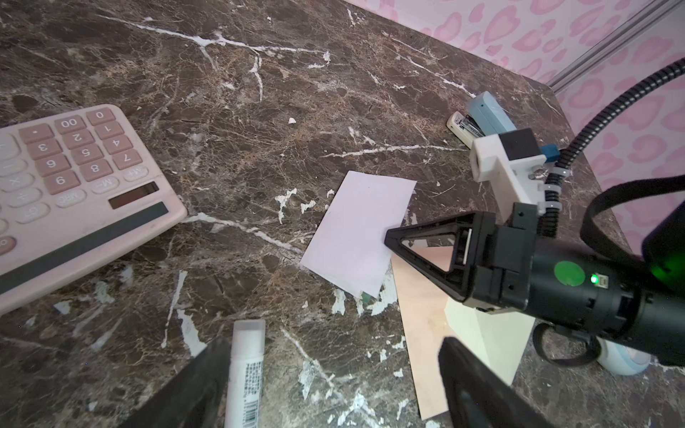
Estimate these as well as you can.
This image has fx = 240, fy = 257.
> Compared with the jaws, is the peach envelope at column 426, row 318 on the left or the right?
right
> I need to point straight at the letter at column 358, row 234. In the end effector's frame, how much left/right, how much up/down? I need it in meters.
0.030m to the right and 0.050m down
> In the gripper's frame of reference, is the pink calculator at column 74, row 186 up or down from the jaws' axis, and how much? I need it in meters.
0.024m up
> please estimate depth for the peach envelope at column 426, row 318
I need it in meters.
0.275m
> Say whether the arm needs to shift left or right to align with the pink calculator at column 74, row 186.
left
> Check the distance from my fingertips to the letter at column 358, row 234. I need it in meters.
0.175m
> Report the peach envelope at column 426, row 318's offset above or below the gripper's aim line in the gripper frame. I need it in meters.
0.137m down
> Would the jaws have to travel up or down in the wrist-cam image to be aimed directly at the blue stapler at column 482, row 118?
up
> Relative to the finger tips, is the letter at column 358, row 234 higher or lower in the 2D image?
higher
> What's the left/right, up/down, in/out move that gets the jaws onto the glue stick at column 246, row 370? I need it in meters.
0.063m to the left, 0.091m down and 0.051m forward
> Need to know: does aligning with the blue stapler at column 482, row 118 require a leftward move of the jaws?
nope
